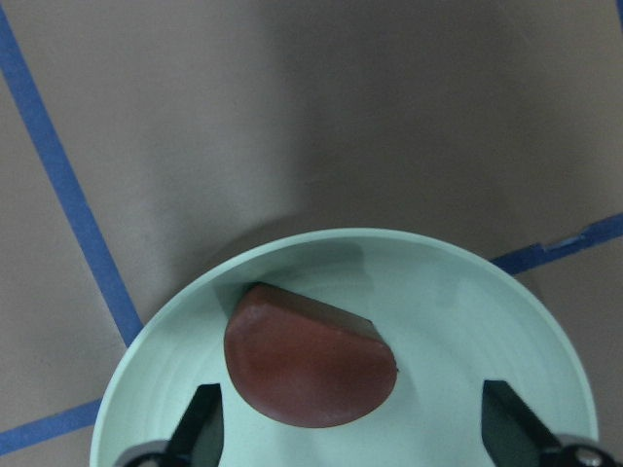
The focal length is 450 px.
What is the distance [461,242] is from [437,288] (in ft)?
0.073

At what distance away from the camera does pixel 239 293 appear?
16.8 centimetres

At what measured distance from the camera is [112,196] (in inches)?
6.62

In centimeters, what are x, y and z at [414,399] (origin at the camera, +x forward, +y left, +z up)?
(18.9, -4.2, -6.9)

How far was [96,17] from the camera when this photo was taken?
0.158 meters

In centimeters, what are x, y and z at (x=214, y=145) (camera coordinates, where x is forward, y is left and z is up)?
(16.7, 3.7, 3.3)

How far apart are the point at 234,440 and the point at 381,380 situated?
71 millimetres

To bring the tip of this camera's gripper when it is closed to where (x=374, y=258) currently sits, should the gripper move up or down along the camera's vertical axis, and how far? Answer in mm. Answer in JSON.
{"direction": "up", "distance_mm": 49}

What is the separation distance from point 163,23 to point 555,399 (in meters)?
0.204

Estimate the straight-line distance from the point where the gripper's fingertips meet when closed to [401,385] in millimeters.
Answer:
37

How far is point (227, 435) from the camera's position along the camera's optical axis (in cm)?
18.5

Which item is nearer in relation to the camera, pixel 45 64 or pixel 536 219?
pixel 45 64

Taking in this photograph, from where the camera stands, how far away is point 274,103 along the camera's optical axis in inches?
6.56

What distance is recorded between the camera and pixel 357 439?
0.624 feet

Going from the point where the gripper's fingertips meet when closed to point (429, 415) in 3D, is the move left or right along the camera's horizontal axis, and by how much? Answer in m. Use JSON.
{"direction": "right", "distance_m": 0.036}

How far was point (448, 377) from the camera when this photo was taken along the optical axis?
0.188 m

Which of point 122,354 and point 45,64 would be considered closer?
point 45,64

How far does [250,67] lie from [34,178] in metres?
0.088

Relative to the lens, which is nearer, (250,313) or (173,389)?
(250,313)

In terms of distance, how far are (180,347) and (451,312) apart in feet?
0.343

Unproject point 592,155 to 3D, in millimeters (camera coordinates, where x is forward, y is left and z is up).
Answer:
(178, -110, 32)

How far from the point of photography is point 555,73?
17.3cm

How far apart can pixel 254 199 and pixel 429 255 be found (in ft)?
0.224

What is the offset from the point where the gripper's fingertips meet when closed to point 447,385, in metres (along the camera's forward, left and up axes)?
(0.028, -0.043, -0.005)

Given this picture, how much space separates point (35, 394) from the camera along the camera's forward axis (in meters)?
0.177
